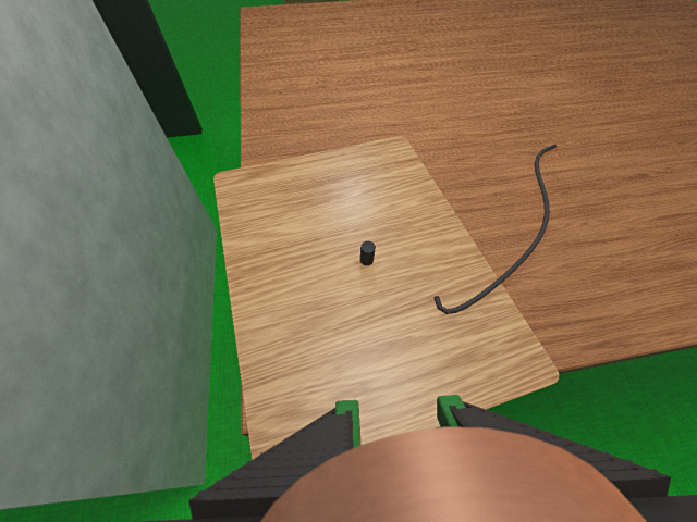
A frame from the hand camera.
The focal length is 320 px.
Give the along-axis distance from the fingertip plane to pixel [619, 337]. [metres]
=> 0.239
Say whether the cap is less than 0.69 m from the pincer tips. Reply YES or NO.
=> YES
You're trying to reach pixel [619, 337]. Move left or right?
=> right
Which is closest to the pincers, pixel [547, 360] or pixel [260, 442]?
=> pixel [260, 442]
